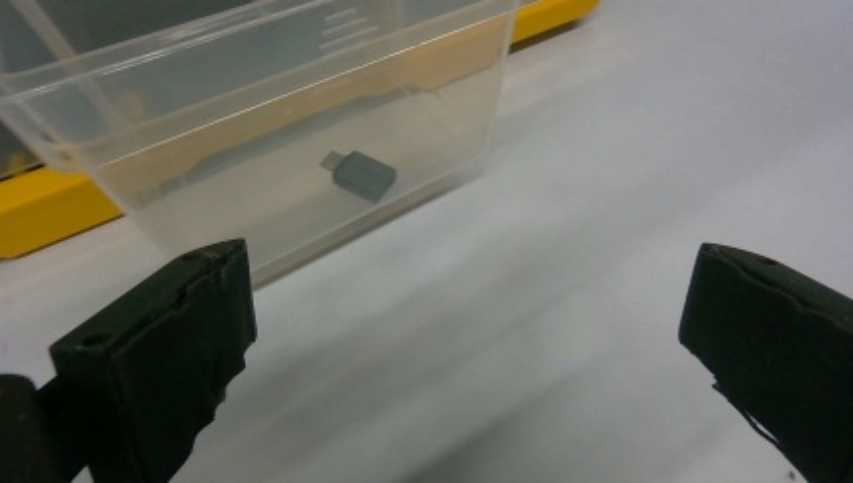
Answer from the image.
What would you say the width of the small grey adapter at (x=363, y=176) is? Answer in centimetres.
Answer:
1.4 cm
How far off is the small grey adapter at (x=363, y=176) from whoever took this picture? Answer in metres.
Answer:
0.149 m
